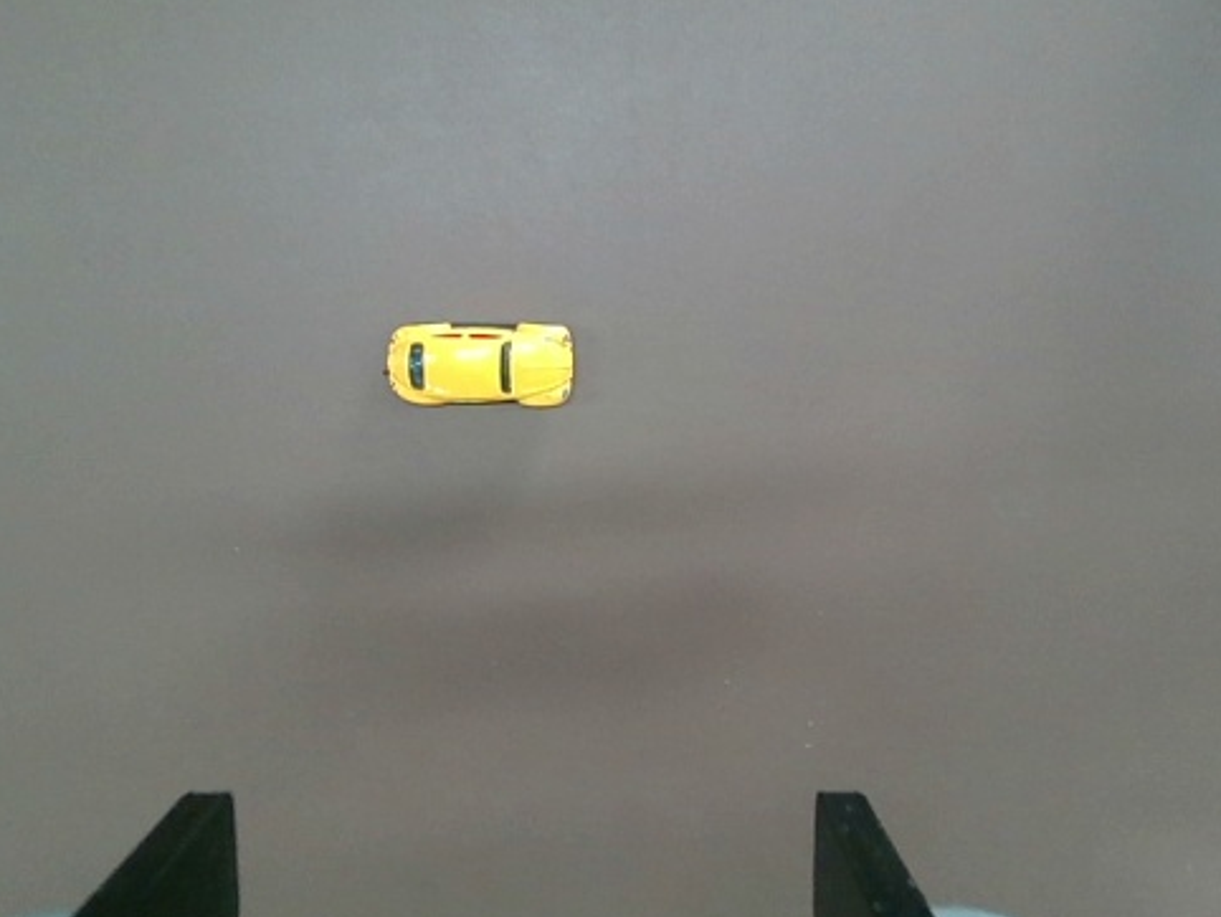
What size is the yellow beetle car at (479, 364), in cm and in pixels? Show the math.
Real span: about 10.2 cm
Opposite edges: (388, 364), (571, 364)
Span in the image = 571 - 388 = 183 px
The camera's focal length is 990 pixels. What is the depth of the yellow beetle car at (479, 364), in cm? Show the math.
Depth = focal length * real span / span in the image = 990 * 10.2 / 183 = 55.2 cm
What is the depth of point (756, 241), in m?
0.570
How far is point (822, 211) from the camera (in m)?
0.568
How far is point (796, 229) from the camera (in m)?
0.569
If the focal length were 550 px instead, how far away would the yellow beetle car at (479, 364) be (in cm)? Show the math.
Depth = focal length * real span / span in the image = 550 * 10.2 / 183 = 30.7 cm
